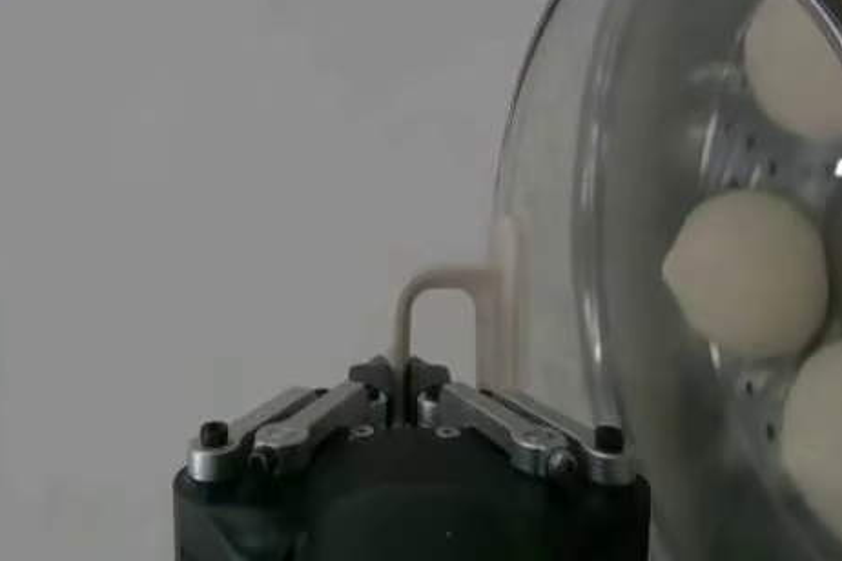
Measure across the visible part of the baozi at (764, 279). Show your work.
Actual size ≈ 6.6 cm
Opposite edges: (678, 232), (825, 312)
Apparent size = √((825 − 678)² + (312 − 232)²) = 167 px
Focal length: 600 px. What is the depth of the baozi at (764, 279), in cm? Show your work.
Depth = focal length × actual size / apparent size = 600 × 6.6 / 167 = 23.7 cm
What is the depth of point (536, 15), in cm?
51.4
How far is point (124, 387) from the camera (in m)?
0.487
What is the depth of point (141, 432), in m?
0.485
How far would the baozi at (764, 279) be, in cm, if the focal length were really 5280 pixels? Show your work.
Depth = focal length × actual size / apparent size = 5280 × 6.6 / 167 = 208.7 cm
